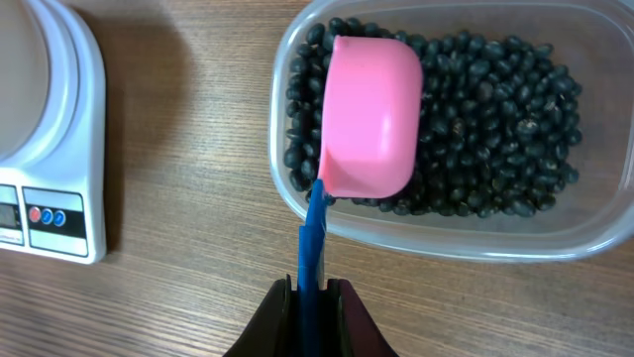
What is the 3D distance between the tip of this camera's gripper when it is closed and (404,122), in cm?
7.5

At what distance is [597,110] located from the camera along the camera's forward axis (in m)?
0.147

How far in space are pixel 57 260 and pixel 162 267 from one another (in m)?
0.116

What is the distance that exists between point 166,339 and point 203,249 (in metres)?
0.088

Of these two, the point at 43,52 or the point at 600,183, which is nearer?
the point at 600,183

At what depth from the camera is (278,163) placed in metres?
0.156

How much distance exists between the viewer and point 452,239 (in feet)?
0.470

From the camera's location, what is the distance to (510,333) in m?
0.201

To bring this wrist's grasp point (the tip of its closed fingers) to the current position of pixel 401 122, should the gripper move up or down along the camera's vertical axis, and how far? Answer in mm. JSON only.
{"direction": "up", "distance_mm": 57}

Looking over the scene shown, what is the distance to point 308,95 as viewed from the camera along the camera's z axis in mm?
155

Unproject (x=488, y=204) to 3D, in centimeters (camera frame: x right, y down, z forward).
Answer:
(9.1, 1.4, 16.6)

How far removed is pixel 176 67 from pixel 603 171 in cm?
27.4

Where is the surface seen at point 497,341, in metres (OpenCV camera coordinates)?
(0.118, 0.104, 0.203)

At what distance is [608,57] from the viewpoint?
13.5cm

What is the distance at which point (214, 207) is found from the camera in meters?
0.250

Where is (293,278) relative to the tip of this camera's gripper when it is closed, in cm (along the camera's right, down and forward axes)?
(-1.4, 3.8, 14.0)

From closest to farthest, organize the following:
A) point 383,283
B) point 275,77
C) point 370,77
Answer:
1. point 370,77
2. point 275,77
3. point 383,283

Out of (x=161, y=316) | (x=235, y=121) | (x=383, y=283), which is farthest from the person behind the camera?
(x=161, y=316)

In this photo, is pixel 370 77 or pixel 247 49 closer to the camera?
pixel 370 77

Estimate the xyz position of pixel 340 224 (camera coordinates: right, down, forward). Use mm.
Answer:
(13, 22, 152)

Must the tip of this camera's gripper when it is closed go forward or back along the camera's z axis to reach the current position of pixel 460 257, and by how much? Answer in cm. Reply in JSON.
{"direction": "forward", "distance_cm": 4.8}

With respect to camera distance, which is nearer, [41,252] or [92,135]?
[92,135]

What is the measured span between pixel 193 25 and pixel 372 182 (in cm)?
20.2

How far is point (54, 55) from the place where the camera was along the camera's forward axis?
23.1 centimetres

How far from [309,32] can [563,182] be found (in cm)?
14.4

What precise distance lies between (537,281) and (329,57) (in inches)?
7.19

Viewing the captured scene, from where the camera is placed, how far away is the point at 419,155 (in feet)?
0.573
